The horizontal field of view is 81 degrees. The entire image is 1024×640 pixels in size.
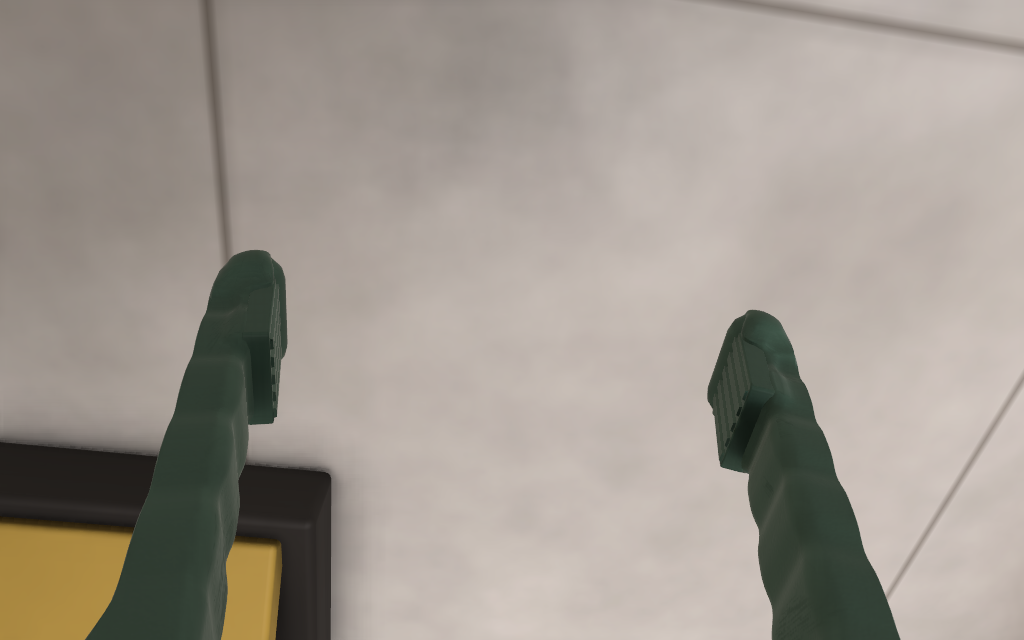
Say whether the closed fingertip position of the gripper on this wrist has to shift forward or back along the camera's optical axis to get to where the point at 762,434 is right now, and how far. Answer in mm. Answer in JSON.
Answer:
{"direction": "back", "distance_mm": 35}

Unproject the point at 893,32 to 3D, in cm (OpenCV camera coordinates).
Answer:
(18.6, -14.0, 29.2)

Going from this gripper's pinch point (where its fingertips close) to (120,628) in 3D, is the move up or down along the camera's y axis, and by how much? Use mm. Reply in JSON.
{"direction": "down", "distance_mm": 34}

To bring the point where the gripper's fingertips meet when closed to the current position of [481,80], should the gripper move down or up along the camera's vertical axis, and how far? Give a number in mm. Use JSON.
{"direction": "up", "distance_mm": 122}

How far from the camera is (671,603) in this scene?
0.480m

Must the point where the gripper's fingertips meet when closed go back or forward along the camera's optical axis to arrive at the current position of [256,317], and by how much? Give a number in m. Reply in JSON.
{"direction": "back", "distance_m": 0.039}

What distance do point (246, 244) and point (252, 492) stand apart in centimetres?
15.9

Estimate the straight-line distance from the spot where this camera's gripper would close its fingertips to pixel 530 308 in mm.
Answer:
181

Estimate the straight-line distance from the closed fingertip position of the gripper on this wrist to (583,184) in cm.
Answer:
17.0

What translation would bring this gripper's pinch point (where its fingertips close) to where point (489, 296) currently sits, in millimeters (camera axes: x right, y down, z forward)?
(-12, -17, 176)

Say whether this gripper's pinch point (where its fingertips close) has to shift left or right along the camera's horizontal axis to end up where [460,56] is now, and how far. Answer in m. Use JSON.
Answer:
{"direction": "left", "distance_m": 0.024}

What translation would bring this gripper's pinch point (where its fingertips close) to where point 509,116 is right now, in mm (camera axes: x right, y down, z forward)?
(0, -107, 130)

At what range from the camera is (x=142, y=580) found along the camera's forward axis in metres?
0.077

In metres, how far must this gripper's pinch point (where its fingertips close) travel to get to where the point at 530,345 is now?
0.192

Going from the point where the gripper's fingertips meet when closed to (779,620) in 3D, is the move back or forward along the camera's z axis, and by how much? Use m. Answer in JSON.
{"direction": "back", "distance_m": 0.073}

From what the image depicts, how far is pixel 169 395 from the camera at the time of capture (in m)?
0.379

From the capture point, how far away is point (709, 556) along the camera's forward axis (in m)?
0.456

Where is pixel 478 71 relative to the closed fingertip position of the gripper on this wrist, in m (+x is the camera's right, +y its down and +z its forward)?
(-0.015, -0.125, 0.120)

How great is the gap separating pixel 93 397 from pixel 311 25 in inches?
10.63

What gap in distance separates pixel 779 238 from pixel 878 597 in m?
0.280
